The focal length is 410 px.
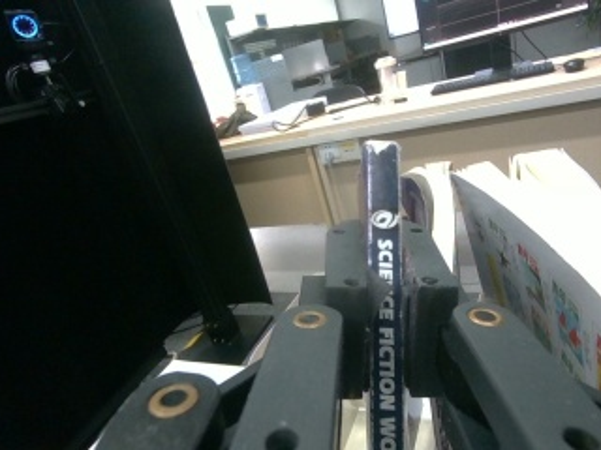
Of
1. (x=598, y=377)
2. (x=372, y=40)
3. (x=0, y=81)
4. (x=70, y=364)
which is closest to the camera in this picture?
(x=598, y=377)

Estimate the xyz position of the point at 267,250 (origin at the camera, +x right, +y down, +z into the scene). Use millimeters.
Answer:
(-188, 150, 2455)

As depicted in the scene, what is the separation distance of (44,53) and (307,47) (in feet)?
11.471

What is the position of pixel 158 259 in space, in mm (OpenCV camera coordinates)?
(-539, 133, 1622)

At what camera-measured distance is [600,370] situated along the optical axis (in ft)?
0.416

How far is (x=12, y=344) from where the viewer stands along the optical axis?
1.174 meters

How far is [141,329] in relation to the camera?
61.52 inches

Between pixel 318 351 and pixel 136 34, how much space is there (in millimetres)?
1442

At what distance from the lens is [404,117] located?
139.6 cm

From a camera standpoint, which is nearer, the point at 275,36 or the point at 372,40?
the point at 372,40

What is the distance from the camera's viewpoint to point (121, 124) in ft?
4.511

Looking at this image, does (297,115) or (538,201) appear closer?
(538,201)

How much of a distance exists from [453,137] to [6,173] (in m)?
1.341

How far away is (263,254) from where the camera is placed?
2.436 meters

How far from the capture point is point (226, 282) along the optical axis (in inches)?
64.78

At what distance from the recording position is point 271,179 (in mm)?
1770

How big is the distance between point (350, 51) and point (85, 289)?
12.030 ft
